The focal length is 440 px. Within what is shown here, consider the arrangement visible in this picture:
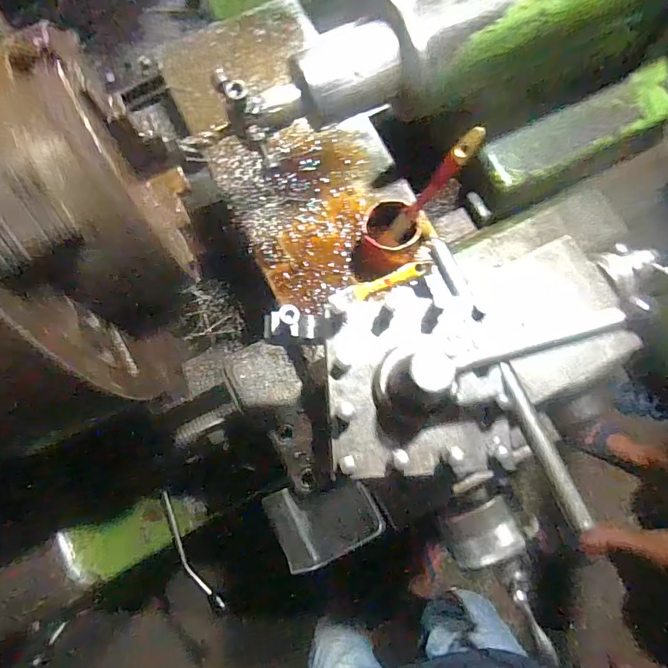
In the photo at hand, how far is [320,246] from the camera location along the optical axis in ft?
1.779

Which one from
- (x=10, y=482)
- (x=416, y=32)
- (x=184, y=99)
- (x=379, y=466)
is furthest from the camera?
(x=10, y=482)

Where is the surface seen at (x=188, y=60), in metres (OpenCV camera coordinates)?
(-0.195, -0.368, 0.612)

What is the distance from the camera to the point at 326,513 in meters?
0.527

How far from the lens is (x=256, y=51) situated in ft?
1.986

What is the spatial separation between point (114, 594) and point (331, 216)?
1.315 metres

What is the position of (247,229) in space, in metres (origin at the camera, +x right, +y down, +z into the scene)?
(-0.105, -0.126, 0.542)

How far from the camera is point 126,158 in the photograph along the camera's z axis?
38.3 cm

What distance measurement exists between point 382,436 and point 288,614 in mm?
1267

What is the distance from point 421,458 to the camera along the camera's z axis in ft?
1.064

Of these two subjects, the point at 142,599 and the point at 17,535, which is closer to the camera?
the point at 17,535

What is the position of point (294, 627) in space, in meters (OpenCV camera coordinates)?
(-0.118, 0.892, 1.297)

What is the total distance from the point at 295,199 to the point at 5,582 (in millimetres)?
698

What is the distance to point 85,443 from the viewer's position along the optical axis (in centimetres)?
76.0

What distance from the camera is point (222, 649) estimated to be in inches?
50.36

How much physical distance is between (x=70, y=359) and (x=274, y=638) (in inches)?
52.47

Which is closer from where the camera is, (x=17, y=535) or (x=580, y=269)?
(x=580, y=269)

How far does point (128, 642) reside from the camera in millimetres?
1251

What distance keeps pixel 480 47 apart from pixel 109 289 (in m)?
0.404

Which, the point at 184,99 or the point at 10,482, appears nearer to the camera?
the point at 184,99

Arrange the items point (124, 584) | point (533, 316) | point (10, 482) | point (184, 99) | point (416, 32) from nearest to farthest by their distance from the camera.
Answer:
point (416, 32) < point (533, 316) < point (184, 99) < point (10, 482) < point (124, 584)

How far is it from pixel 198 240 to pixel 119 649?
1264mm

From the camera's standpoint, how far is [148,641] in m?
1.263
